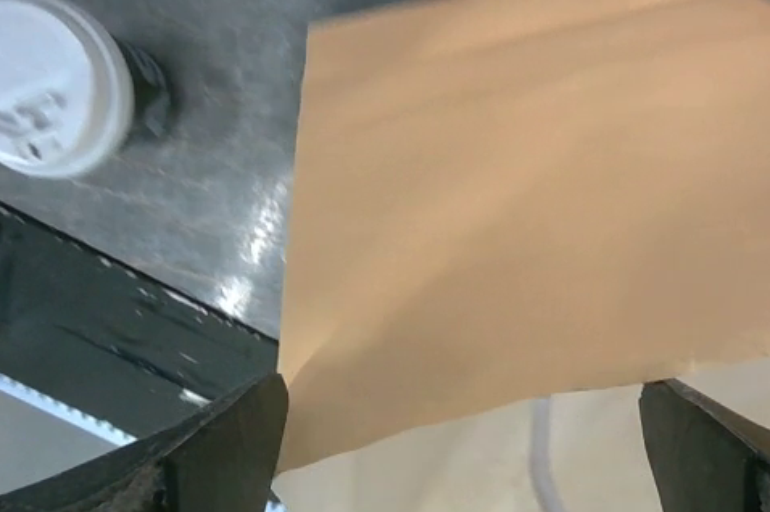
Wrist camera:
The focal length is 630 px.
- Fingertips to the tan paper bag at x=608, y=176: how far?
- 3.5 in
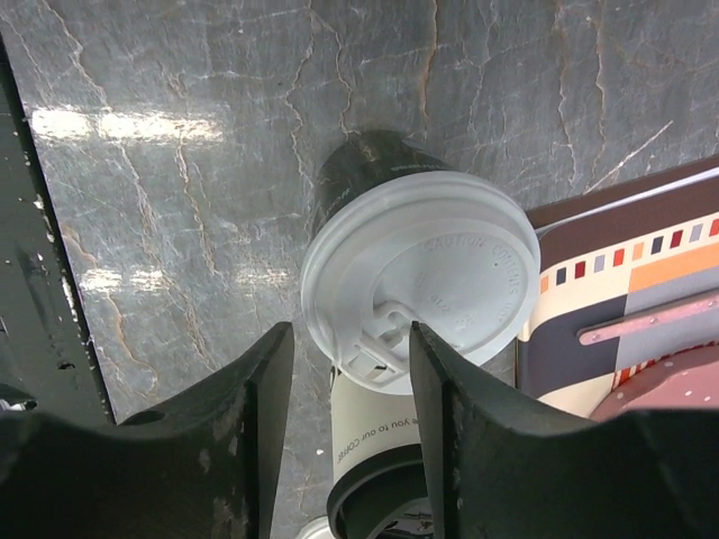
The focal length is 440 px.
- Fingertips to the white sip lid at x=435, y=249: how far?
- 1.6 in
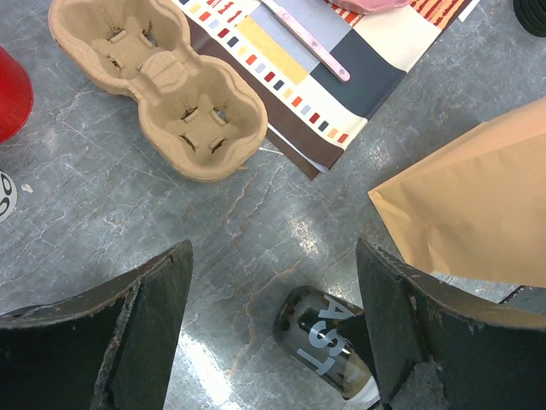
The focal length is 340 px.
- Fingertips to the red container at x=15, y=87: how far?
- 11.9 in
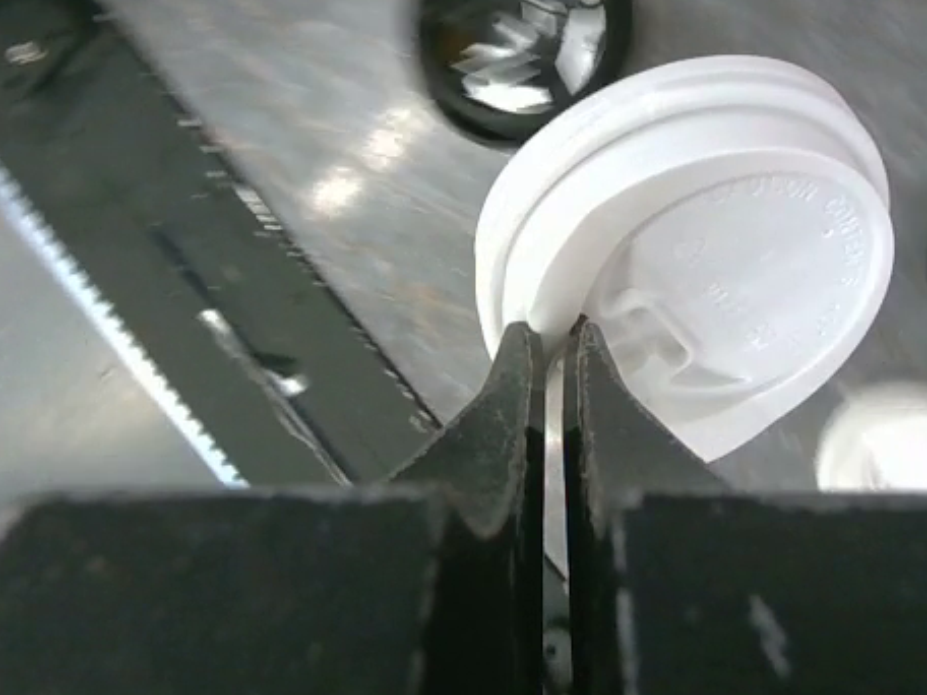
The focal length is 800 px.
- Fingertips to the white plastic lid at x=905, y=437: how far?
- 10.7 in
